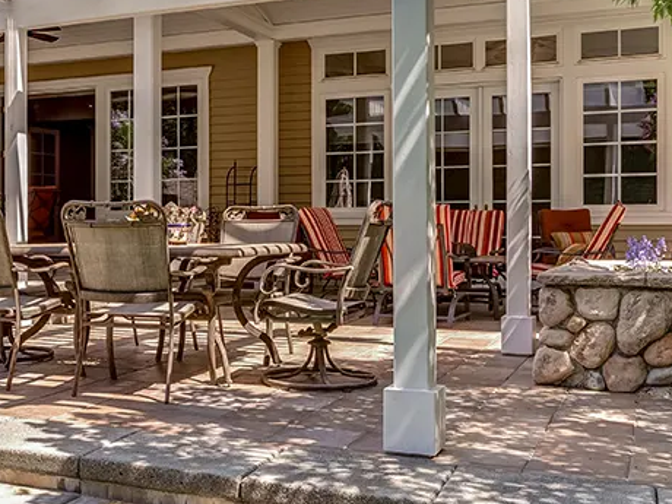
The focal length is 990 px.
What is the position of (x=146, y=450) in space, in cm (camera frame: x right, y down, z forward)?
(-60, 63, 307)

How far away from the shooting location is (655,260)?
4842mm

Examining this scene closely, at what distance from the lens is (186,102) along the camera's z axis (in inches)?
387

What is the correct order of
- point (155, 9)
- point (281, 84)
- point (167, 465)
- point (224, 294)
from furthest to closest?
1. point (281, 84)
2. point (155, 9)
3. point (224, 294)
4. point (167, 465)

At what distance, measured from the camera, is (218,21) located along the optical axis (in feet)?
27.5

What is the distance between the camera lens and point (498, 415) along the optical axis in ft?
12.7

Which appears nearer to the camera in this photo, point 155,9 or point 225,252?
point 225,252

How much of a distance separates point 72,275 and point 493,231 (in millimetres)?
4185

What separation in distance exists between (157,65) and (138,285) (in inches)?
142

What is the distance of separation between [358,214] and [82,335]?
4837 mm

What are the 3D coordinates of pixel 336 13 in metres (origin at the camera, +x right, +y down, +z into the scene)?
(-0.01, -2.06, 8.65)

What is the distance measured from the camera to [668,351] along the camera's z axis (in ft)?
14.3

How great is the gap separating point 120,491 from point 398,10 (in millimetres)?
1778

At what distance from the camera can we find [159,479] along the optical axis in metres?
2.89

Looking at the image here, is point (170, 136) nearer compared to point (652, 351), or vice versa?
point (652, 351)

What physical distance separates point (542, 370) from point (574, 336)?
0.21 metres

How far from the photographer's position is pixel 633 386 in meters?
4.43

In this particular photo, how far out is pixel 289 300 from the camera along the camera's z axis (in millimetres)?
4490

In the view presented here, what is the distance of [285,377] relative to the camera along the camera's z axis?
4.59 m

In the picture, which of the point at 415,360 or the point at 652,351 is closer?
the point at 415,360

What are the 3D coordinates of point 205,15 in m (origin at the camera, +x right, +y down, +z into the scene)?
(-1.13, -2.02, 8.44)

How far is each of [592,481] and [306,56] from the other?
6.91 meters

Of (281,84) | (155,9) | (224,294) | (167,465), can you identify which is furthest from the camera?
(281,84)
